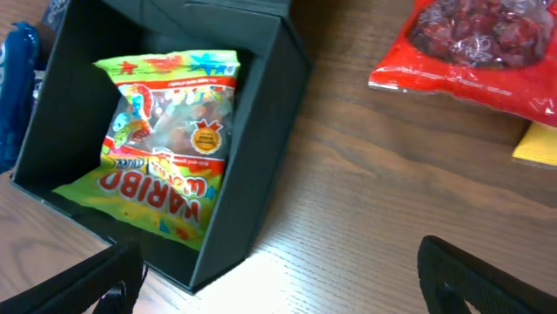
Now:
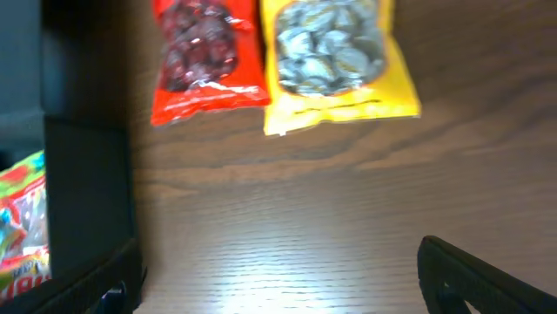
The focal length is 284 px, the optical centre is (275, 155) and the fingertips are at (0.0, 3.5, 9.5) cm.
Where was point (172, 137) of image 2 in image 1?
[369, 102]
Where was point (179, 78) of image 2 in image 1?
[438, 42]
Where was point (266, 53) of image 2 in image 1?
out of view
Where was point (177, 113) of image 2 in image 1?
[409, 82]
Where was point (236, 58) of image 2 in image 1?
[538, 53]
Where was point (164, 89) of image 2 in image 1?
[412, 45]
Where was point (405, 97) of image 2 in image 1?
out of view
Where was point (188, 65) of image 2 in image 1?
[457, 32]
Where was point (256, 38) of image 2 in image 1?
out of view
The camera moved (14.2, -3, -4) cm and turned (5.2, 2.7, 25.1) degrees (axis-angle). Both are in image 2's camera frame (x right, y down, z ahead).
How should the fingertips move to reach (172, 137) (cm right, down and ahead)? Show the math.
Match in image 1: (369, 102)
Lens distortion: small
Corrected for the turn = (369, 102) rotated by (-5.2, -2.7, -25.1) degrees = (328, 97)
Disparity in x = 328 - 172 = 156 px
Pixels from centre = 328 - 275 = 53 px
Depth = (focal length * move right - pixels from centre * move ahead) / disparity = (284 * 14.2 - 53 * (-4)) / 156 = (4032.8 - (-212)) / 156 = 4244.8 / 156 = 27.2 cm
Right of the camera = (x - centre x) * depth / focal length = (172 - 275) * 27.2 / 284 = -9.9 cm
Down from the camera = (y - centre y) * depth / focal length = (137 - 155) * 27.2 / 284 = -1.7 cm
Offset = (right, down, depth) - fingertips = (-9.9, -1.7, 27.2) - (0.0, 3.5, 9.5) = (-9.9, -5.2, 17.7) cm
Is that point where the fingertips would close? no
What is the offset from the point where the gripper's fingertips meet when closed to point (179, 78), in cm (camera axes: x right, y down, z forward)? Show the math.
Match in image 1: (438, 42)
Lens distortion: small
Corrected for the turn = (438, 42) rotated by (-5.2, -2.7, -25.1) degrees = (362, 21)
Disparity in x = 362 - 179 = 183 px
Pixels from centre = 362 - 275 = 87 px
Depth = (focal length * move right - pixels from centre * move ahead) / disparity = (284 * 14.2 - 87 * (-4)) / 183 = (4032.8 - (-348)) / 183 = 4380.8 / 183 = 23.9 cm
Right of the camera = (x - centre x) * depth / focal length = (179 - 275) * 23.9 / 284 = -8.1 cm
Down from the camera = (y - centre y) * depth / focal length = (78 - 155) * 23.9 / 284 = -6.5 cm
Offset = (right, down, depth) - fingertips = (-8.1, -6.5, 23.9) - (0.0, 3.5, 9.5) = (-8.1, -10.0, 14.4) cm
Is that point where the fingertips would close? no
